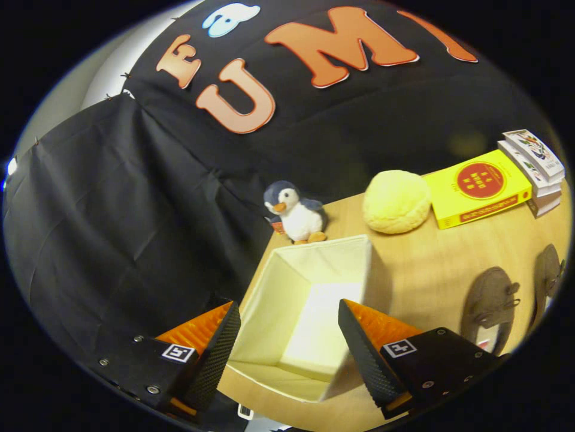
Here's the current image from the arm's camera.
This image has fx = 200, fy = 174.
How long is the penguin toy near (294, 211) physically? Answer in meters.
Around 0.206 meters, longest side.

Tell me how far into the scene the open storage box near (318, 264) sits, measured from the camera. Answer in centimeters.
The depth is 34.6 centimeters.

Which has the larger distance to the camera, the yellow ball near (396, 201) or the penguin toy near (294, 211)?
The penguin toy is more distant.

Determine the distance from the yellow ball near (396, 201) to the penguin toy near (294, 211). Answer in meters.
Close to 0.258 meters.

